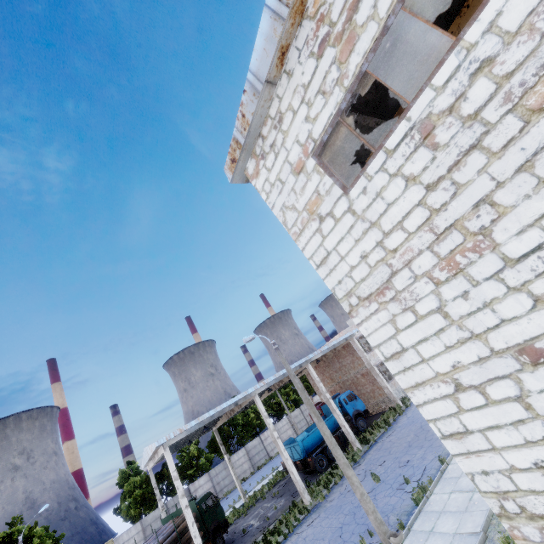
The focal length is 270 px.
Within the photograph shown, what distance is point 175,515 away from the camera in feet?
65.4

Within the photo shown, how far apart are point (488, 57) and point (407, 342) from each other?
3.57m

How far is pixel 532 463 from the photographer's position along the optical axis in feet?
10.7

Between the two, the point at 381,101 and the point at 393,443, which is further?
the point at 393,443

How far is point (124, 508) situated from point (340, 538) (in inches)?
1910

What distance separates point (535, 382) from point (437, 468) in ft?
45.8

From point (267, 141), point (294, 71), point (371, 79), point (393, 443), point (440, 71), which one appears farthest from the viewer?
point (393, 443)

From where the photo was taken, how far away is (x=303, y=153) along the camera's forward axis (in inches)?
196

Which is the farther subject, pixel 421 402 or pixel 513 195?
pixel 421 402

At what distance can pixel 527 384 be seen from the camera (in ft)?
10.3

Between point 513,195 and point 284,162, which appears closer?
point 513,195

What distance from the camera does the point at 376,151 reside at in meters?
3.96

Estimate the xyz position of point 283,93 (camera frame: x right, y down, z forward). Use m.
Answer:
(0.21, -3.33, 5.05)

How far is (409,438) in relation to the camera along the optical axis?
18453 millimetres

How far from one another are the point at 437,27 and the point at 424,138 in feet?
17.7

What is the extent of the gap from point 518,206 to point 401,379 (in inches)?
114

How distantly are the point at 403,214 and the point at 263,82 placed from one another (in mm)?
3509

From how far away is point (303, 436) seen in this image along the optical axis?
23.3 m

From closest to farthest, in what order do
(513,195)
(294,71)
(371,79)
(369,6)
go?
(513,195) < (369,6) < (294,71) < (371,79)

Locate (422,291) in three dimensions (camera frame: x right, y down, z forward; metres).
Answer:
(2.13, 0.27, 3.84)

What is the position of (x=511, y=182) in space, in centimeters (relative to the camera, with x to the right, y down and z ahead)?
(255, -95, 289)

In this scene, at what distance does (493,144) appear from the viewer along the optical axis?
9.65ft

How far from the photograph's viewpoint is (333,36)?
408cm
